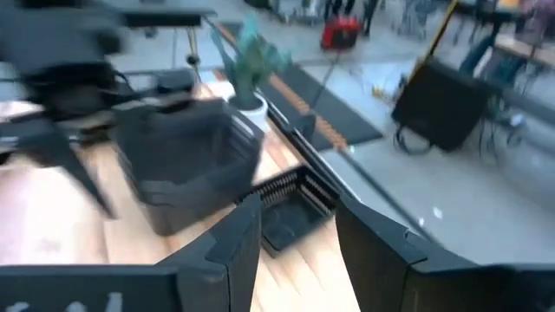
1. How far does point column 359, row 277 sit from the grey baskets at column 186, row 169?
0.48 meters
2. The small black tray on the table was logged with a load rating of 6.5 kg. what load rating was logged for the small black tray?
The small black tray's logged load rating is 6.5 kg.
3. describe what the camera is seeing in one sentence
A blurry wrist-cam view of a light wooden table with dark open bins and a potted plant, a black gripper at the bottom edge, and a grey floor with equipment behind.
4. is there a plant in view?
Yes, there is.
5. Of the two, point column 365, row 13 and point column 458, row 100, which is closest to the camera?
point column 458, row 100
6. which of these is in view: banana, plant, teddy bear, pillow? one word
Plant
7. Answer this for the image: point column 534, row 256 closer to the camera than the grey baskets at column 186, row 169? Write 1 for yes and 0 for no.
0
